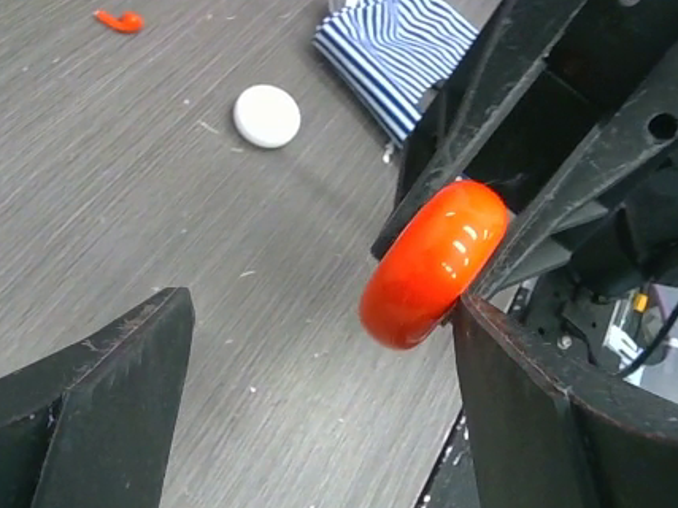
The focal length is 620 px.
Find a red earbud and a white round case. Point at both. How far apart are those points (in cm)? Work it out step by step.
Red earbud: at (124, 23), depth ~ 45.2 cm
White round case: at (269, 115), depth ~ 46.0 cm
Offset across the image ~ 12.4 cm
Depth offset = 46.0 - 45.2 = 0.8 cm
Distance = sqrt(offset across the image**2 + depth offset**2) = sqrt(12.4**2 + 0.8**2) = 12.4 cm
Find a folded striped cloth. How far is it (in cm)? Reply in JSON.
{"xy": [396, 42], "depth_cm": 54.5}
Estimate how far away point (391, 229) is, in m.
0.178
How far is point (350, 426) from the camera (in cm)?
39.8
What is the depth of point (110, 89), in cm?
43.0
